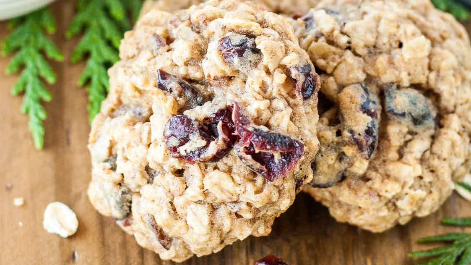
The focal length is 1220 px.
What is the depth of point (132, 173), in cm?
29.7
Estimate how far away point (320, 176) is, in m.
0.304
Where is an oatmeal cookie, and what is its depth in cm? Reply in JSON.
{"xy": [204, 128], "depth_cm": 28.6}
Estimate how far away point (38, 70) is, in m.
0.354
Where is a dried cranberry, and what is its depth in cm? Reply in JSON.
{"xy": [265, 148], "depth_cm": 27.7}
